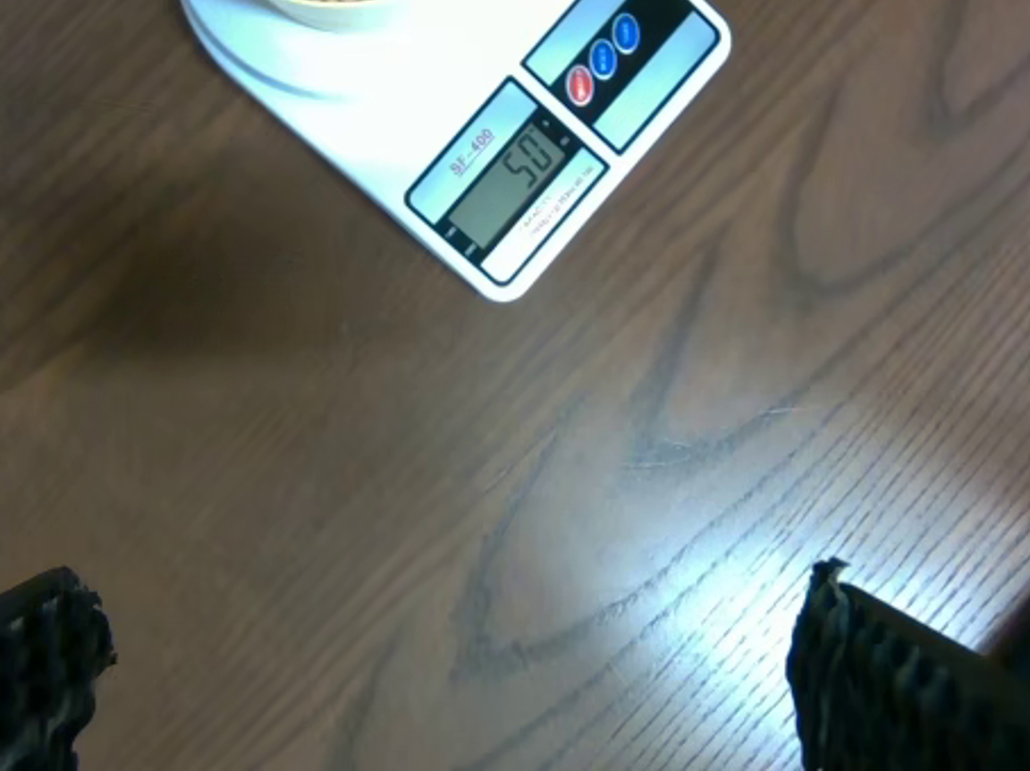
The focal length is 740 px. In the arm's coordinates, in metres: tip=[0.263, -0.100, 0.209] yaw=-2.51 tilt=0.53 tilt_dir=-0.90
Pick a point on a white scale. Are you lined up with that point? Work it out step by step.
White scale: pixel (488, 105)
Spot straight below the gripper: (460, 482)
Gap right in the picture ≈ 0.009 m
Gap up in the picture ≈ 0.152 m
Picture right, in the arm's axes = (cos(yaw), sin(yaw)) = (cos(-2.51), sin(-2.51)) = (-0.807, -0.590)
Picture up, in the arm's axes = (-sin(yaw), cos(yaw)) = (0.590, -0.807)
Move = gap right × picture right + gap up × picture up = 0.009 × (-0.807, -0.590) + 0.152 × (0.590, -0.807) = (0.082, -0.128) m
New position = tip + move = (0.263, -0.100) + (0.082, -0.128) = (0.345, -0.228) m
Length of the move = √(0.082² + (-0.128)²) = 0.152 m
Lined up (within 0.02 m)? 0.152 ≥ 0.02, so no
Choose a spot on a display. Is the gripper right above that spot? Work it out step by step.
Display: pixel (529, 159)
Spot straight below the gripper: (460, 482)
Gap right in the picture ≈ 0.026 m
Gap up in the picture ≈ 0.131 m
Picture right, in the arm's axes = (cos(yaw), sin(yaw)) = (cos(-2.51), sin(-2.51)) = (-0.807, -0.590)
Picture up, in the arm's axes = (-sin(yaw), cos(yaw)) = (0.590, -0.807)
Move = gap right × picture right + gap up × picture up = 0.026 × (-0.807, -0.590) + 0.131 × (0.590, -0.807) = (0.056, -0.121) m
New position = tip + move = (0.263, -0.100) + (0.056, -0.121) = (0.319, -0.221) m
Length of the move = √(0.056² + (-0.121)²) = 0.133 m
Lined up (within 0.02 m)? 0.133 ≥ 0.02, so no
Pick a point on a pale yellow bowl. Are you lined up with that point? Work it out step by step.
Pale yellow bowl: pixel (339, 14)
Spot straight below the gripper: (460, 482)
Gap right in the picture ≈ -0.042 m
Gap up in the picture ≈ 0.162 m
Picture right, in the arm's axes = (cos(yaw), sin(yaw)) = (cos(-2.51), sin(-2.51)) = (-0.807, -0.590)
Picture up, in the arm's axes = (-sin(yaw), cos(yaw)) = (0.590, -0.807)
Move = gap right × picture right + gap up × picture up = -0.042 × (-0.807, -0.590) + 0.162 × (0.590, -0.807) = (0.129, -0.106) m
New position = tip + move = (0.263, -0.100) + (0.129, -0.106) = (0.392, -0.206) m
Length of the move = √(0.129² + (-0.106)²) = 0.167 m
Lined up (within 0.02 m)? 0.167 ≥ 0.02, so no
